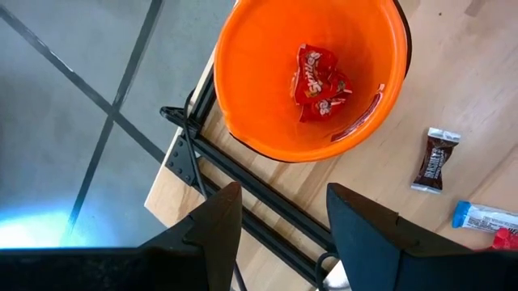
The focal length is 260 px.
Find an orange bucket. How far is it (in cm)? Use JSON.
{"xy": [252, 89], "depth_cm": 29.0}
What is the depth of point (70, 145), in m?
1.915
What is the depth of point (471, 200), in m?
0.294
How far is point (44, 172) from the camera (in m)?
2.095
